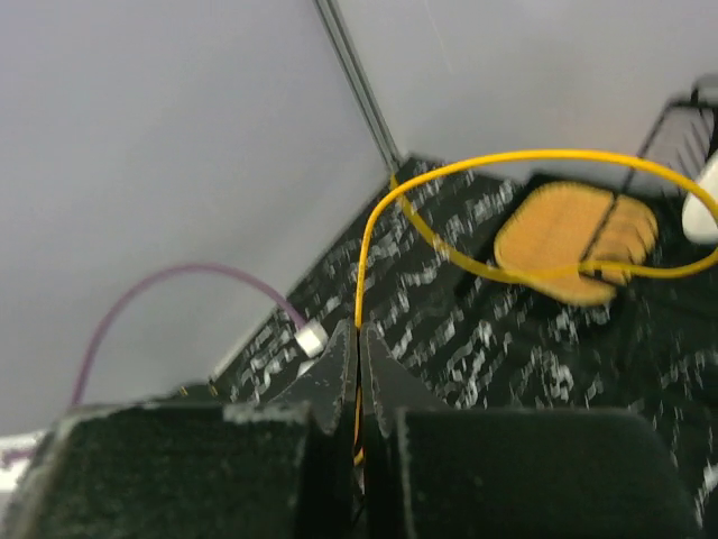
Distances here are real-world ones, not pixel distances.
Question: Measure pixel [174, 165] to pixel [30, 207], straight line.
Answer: They're about 8.2 inches apart.

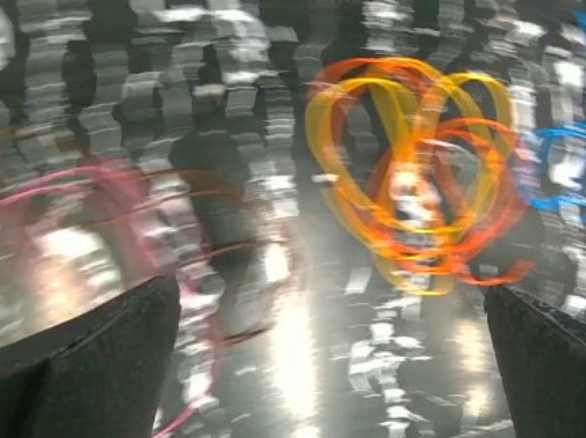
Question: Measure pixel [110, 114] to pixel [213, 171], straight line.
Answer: They're about 2.6 inches apart.

